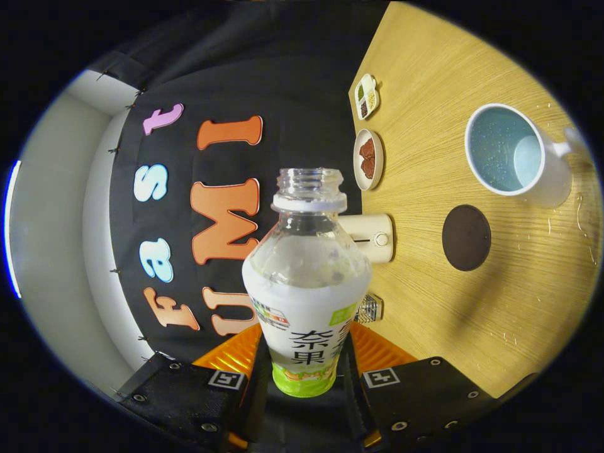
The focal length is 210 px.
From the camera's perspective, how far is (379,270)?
48.5 cm

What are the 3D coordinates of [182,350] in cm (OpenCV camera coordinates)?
(-65.7, 75.6, 77.6)

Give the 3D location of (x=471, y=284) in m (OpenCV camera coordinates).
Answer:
(0.220, 0.084, 0.190)

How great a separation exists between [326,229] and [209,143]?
2.680ft

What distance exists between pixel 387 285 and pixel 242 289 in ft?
1.776

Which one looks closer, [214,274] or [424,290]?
[424,290]

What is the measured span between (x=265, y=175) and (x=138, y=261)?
761 mm

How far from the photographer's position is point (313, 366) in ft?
0.323

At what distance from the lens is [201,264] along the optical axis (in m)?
0.733

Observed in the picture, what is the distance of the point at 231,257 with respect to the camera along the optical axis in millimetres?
721

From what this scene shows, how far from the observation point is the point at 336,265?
0.079 metres

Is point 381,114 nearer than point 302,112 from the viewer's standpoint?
Yes

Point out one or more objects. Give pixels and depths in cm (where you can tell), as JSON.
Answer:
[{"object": "dark round coaster", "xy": [466, 238], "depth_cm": 21.2}, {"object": "white cup", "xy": [511, 154]}, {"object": "wooden table", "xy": [463, 327], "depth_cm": 18.1}, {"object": "little divided dish", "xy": [367, 95], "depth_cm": 45.8}, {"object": "knob", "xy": [382, 238], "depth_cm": 39.5}]

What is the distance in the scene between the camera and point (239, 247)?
0.718 m

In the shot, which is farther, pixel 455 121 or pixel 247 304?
pixel 247 304

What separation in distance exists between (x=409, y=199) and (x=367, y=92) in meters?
0.389

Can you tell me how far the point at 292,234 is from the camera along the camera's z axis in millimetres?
83

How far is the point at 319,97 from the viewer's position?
2.226 ft
